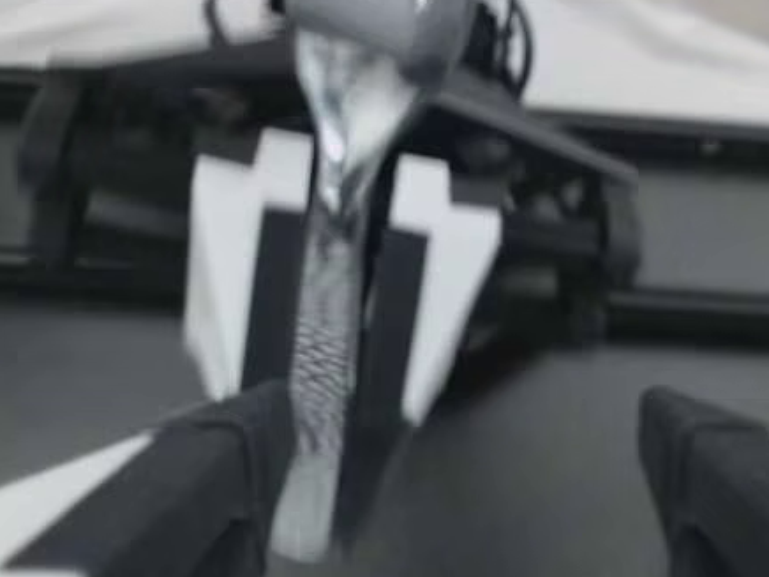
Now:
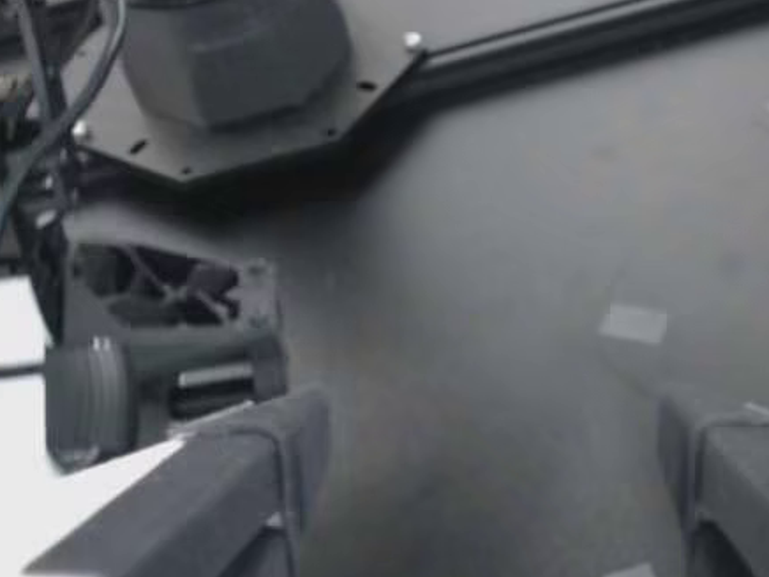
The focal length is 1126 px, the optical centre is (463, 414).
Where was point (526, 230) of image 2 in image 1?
[628, 506]
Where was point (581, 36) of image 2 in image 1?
[725, 319]
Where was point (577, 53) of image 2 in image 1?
[716, 334]
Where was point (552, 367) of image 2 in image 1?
out of view
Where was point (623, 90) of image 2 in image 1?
[751, 389]
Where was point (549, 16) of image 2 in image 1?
[701, 290]
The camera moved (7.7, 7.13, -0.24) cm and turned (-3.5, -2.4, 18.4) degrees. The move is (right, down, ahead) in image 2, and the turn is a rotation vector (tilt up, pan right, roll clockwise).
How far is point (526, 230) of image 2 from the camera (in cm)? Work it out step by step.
Same point in image 1: (628, 506)
Lens distortion: small
Corrected for the turn = (628, 506) rotated by (3.5, 2.4, -18.4) degrees = (685, 374)
Shift in x = 685 - 526 = 159 px
Pixels from centre = 685 - 463 = 222 px
Depth = (focal length * move right - pixels from centre * move ahead) / shift = (1126 * 7.7 - 222 * (-0.24)) / 159 = (8670.2 - (-53.28)) / 159 = 8723.48 / 159 = 54.9 cm
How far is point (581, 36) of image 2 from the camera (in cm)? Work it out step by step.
Same point in image 1: (725, 319)
Lens distortion: small
Corrected for the turn = (725, 319) rotated by (3.5, 2.4, -18.4) degrees = (722, 162)
Shift in x = 722 - 581 = 141 px
Pixels from centre = 722 - 463 = 259 px
Depth = (focal length * move right - pixels from centre * move ahead) / shift = (1126 * 7.7 - 259 * (-0.24)) / 141 = (8670.2 - (-62.16)) / 141 = 8732.36 / 141 = 61.9 cm
